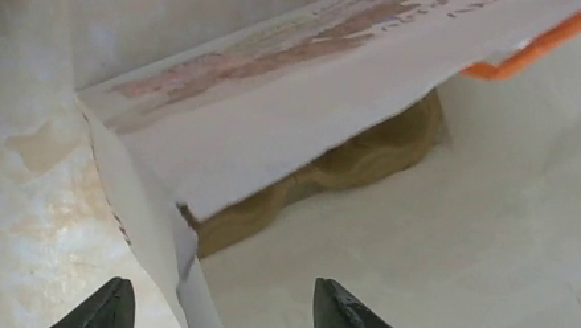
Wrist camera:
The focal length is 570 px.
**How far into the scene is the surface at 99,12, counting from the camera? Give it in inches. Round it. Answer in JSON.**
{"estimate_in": 14}

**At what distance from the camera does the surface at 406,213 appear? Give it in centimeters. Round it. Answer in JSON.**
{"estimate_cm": 33}

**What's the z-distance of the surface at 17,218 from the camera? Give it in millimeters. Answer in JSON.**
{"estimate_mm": 346}

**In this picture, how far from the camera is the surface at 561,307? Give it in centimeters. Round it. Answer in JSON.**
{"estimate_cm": 22}

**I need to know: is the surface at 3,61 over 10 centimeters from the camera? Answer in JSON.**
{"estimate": true}

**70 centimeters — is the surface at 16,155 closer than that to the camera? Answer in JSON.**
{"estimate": true}

